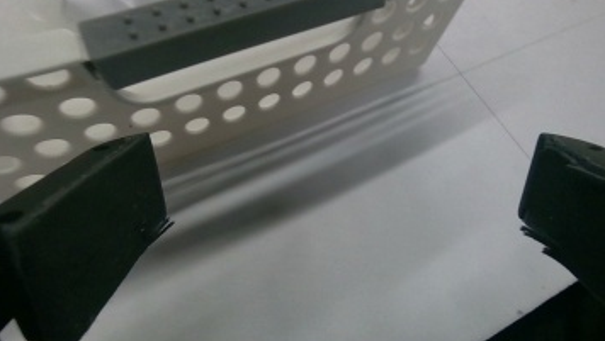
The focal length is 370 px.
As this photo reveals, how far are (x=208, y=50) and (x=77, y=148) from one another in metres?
0.05

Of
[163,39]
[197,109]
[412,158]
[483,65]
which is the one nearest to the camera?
[163,39]

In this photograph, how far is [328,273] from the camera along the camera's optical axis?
0.14 m

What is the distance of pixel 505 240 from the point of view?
152 mm

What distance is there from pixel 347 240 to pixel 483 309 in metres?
0.06

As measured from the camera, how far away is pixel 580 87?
0.622 feet

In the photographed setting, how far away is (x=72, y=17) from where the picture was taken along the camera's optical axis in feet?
0.52

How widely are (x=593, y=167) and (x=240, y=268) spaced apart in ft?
0.38

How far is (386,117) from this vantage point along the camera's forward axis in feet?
0.58

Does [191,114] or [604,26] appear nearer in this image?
[191,114]

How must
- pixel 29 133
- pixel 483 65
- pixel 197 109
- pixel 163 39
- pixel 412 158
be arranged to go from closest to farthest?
pixel 163 39 → pixel 29 133 → pixel 197 109 → pixel 412 158 → pixel 483 65

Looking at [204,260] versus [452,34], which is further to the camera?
[452,34]

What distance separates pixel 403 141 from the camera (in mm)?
170

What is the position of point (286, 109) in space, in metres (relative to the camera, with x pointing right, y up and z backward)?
(-0.007, 0.026, -0.160)

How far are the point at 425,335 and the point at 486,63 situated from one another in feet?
0.47

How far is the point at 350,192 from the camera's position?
0.16 meters

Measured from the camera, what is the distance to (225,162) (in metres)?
0.16

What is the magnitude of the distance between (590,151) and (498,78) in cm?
12.9

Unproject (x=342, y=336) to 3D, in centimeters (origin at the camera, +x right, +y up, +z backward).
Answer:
(1.5, -6.1, -13.3)

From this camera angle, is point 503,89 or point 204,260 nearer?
point 204,260

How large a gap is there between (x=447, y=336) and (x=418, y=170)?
0.227 ft

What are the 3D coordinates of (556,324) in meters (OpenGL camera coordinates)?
(0.099, -0.060, -0.138)

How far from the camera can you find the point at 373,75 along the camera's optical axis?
16.8 cm
